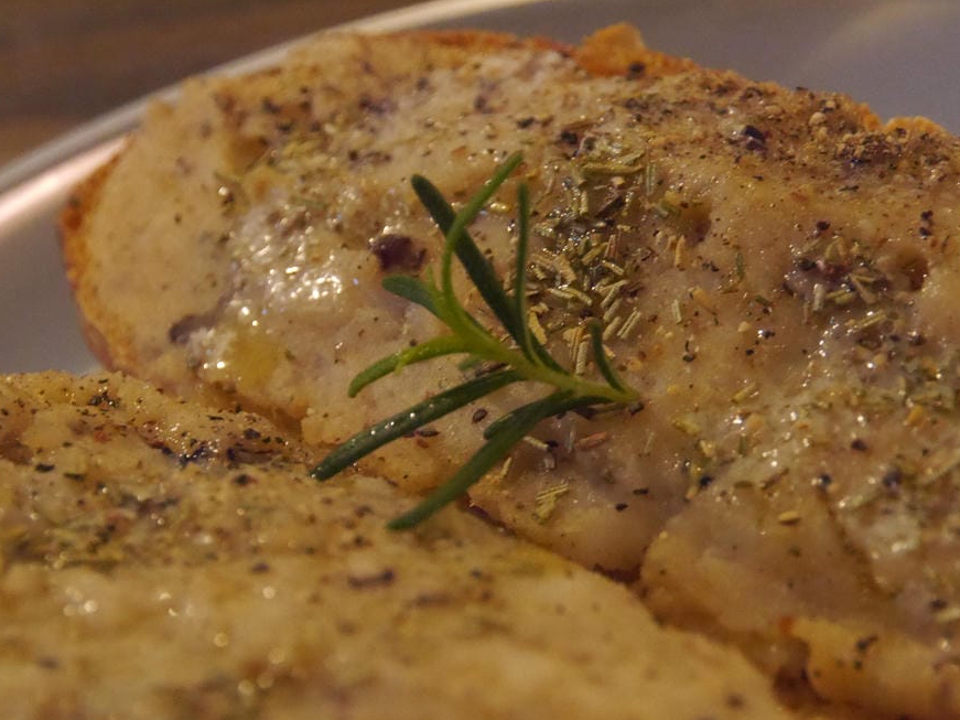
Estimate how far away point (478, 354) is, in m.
0.36
